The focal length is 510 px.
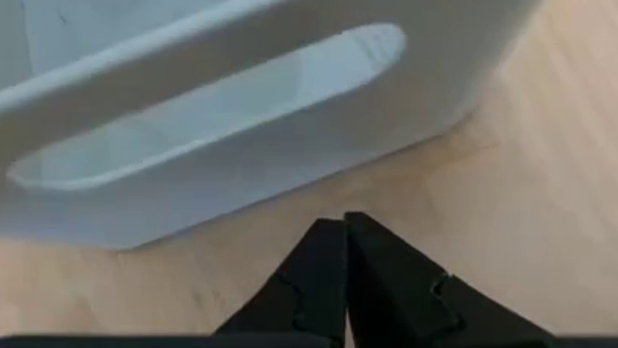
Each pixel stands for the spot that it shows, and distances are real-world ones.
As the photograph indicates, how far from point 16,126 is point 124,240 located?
64mm

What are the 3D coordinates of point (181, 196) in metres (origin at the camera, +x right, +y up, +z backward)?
(-0.028, -0.005, -0.110)

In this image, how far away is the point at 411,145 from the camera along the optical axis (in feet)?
0.423

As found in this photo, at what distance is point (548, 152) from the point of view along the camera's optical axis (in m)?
0.124

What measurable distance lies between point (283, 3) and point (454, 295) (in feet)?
0.145

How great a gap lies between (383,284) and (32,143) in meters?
0.054

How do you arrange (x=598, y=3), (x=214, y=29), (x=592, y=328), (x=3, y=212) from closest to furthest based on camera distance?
1. (x=214, y=29)
2. (x=3, y=212)
3. (x=592, y=328)
4. (x=598, y=3)

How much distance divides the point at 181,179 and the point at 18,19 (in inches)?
4.24

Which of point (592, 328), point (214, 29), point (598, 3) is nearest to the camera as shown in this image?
point (214, 29)

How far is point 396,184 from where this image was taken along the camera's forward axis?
0.421ft

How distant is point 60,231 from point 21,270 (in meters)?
0.045

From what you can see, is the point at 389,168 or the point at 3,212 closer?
the point at 3,212

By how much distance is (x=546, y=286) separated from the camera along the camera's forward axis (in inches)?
4.54

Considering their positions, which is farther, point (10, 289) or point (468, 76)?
point (10, 289)

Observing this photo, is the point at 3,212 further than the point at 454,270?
No

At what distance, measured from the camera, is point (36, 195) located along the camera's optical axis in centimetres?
8.7

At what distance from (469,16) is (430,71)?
0.048 ft

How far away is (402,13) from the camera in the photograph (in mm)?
70

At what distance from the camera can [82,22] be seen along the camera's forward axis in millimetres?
161

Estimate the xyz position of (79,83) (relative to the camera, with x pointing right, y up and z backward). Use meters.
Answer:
(-0.028, 0.011, -0.061)

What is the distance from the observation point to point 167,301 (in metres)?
0.129

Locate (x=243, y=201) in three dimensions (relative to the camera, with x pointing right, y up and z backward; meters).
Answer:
(-0.016, -0.007, -0.128)

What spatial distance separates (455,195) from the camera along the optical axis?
12.5 centimetres
